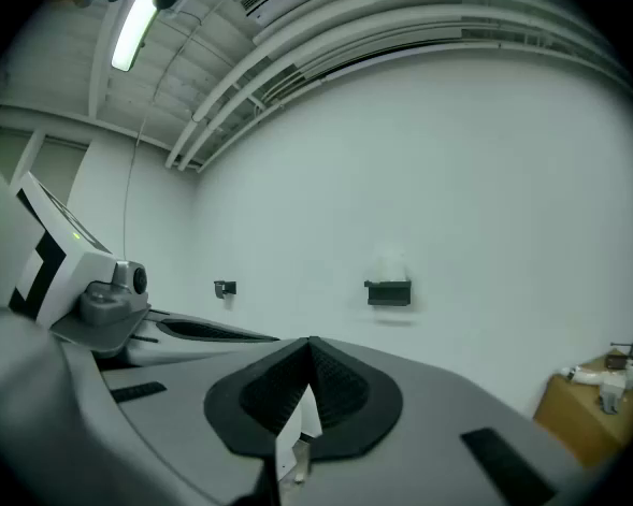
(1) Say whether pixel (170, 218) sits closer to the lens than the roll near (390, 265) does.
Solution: No.
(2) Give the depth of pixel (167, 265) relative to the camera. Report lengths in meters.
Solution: 1.532 meters.
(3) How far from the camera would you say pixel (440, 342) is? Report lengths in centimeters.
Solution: 50.1 centimeters.
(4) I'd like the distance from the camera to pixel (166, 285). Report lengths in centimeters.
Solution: 148.1 centimeters.
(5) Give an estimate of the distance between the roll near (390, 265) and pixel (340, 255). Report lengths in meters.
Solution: 0.241 meters.
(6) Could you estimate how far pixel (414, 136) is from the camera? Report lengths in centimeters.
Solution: 62.1 centimeters.
